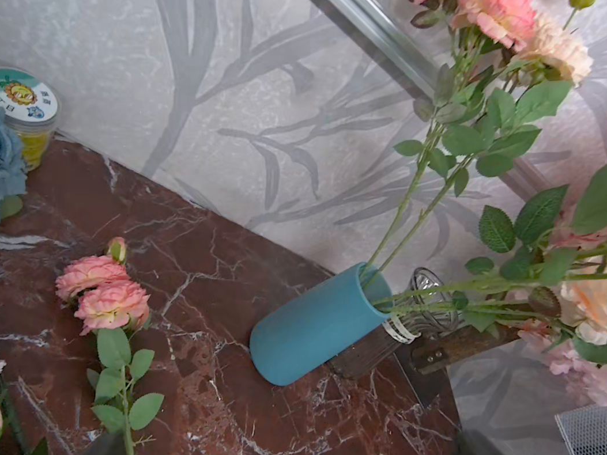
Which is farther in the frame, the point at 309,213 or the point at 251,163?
the point at 309,213

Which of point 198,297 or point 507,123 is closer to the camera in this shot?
point 507,123

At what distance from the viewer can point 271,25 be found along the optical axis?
1.627ft

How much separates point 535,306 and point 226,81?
1.512 feet

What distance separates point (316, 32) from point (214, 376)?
1.469 ft

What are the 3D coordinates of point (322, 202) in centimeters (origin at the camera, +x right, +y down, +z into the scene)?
(3.4, -4.3, 72.0)

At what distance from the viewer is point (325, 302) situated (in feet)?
1.600

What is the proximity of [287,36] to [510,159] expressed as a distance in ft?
1.000

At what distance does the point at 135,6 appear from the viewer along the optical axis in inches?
18.51

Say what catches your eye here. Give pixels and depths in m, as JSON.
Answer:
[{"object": "jar", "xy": [21, 106], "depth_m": 0.435}, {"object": "smaller pink spray", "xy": [499, 4], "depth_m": 0.363}, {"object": "blue vase", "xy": [317, 324], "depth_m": 0.494}]

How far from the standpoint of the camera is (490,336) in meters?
0.735

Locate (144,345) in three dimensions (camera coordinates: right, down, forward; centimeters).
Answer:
(-19.9, 13.9, 47.5)

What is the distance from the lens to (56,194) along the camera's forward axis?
50.1 cm

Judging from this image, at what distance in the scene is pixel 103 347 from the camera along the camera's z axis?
0.400 meters

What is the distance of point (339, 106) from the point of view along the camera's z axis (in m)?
0.586

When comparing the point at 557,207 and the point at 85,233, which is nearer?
the point at 557,207

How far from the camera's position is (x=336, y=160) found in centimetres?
65.7

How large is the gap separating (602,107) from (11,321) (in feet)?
2.732
